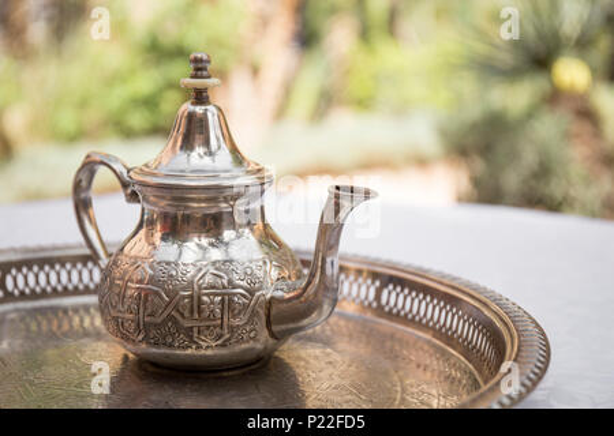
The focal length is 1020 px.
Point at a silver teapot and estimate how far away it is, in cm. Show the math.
Location: (206, 250)
Endpoints: (190, 56), (255, 361)
Size in the image = √((255 - 190)² + (361 - 56)²) = 312 px
Physical size ≈ 18.6 cm
Distance from the camera = focal length · physical size / size in the image = 1020 · 18.6 / 312 = 60.8 cm
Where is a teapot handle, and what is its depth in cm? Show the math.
Location: (86, 198)
Endpoints: (98, 263), (103, 153)
Size in the image = √((103 - 98)² + (263 - 153)²) = 110 px
Physical size ≈ 7.3 cm
Distance from the camera = focal length · physical size / size in the image = 1020 · 7.3 / 110 = 67.7 cm
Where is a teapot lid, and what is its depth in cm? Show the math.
Location: (201, 145)
Endpoints: (195, 53), (202, 187)
Size in the image = √((202 - 195)² + (187 - 53)²) = 134 px
Physical size ≈ 8.0 cm
Distance from the camera = focal length · physical size / size in the image = 1020 · 8.0 / 134 = 60.9 cm
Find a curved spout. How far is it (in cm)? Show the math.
Location: (321, 269)
Endpoints: (285, 337), (355, 187)
Size in the image = √((355 - 285)² + (337 - 187)²) = 166 px
Physical size ≈ 9.8 cm
Distance from the camera = focal length · physical size / size in the image = 1020 · 9.8 / 166 = 60.2 cm
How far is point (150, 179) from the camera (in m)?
0.602
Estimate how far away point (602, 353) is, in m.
0.685
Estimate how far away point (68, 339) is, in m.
0.683
